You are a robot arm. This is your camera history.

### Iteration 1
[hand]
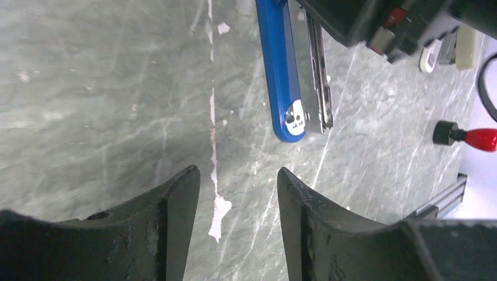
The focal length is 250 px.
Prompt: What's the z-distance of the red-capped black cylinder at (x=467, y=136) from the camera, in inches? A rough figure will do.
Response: Approx. 15 inches

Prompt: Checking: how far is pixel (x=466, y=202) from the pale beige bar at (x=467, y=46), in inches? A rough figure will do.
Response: Approx. 19 inches

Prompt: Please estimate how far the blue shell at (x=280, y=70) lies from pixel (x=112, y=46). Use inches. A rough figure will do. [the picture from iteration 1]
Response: Approx. 4 inches


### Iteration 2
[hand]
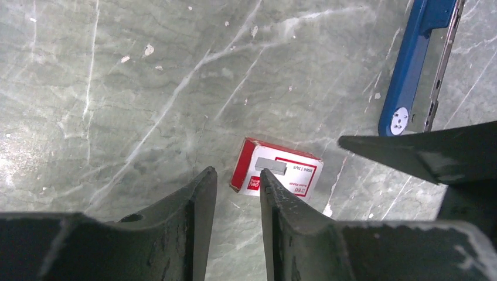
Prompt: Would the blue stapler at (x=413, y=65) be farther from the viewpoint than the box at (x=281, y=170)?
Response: Yep

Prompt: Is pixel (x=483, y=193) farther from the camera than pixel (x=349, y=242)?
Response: Yep

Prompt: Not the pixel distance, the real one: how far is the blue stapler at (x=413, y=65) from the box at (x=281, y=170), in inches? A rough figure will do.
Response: Approx. 7 inches

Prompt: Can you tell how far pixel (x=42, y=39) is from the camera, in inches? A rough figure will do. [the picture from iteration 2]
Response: Approx. 5 inches

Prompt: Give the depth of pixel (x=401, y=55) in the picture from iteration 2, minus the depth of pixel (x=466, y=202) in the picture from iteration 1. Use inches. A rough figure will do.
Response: -15 inches

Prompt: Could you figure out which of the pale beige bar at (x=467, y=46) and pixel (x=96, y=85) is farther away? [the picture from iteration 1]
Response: The pale beige bar at (x=467, y=46)

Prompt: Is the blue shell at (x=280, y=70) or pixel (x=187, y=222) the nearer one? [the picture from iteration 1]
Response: Pixel (x=187, y=222)

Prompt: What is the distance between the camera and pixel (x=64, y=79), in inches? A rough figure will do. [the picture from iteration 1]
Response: Approx. 5 inches

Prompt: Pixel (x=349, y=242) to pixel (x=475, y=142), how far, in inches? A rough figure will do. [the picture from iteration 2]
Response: Approx. 5 inches

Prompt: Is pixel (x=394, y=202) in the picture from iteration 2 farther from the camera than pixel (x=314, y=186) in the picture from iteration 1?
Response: Yep

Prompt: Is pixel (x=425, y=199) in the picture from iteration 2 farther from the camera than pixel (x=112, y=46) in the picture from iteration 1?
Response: Yep

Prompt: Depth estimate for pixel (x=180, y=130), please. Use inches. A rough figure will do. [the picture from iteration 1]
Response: Approx. 6 inches

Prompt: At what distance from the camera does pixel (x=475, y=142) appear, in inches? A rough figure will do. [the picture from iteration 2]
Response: Approx. 5 inches

